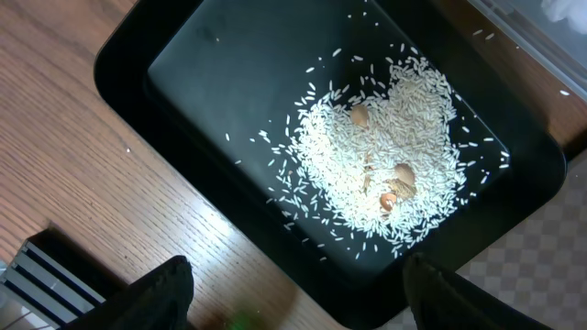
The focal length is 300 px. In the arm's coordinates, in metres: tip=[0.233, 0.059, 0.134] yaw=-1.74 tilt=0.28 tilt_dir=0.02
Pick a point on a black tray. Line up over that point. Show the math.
Black tray: pixel (198, 86)
Spot straight below the gripper: (304, 175)
Gap right in the picture ~ -0.082 m
Gap up in the picture ~ 0.067 m
Picture right, in the arm's axes = (cos(yaw), sin(yaw)) = (cos(-1.74), sin(-1.74)) = (-0.168, -0.986)
Picture up, in the arm's axes = (-sin(yaw), cos(yaw)) = (0.986, -0.168)
Move = gap right * picture right + gap up * picture up = -0.082 * (-0.168, -0.986) + 0.067 * (0.986, -0.168) = (0.080, 0.070) m
New position = tip + move = (0.233, 0.059) + (0.080, 0.070) = (0.313, 0.129) m
Distance to move = sqrt(0.080**2 + 0.070**2) = 0.106 m
Lined up already (within 0.02 m)? 0.106 >= 0.02, so no
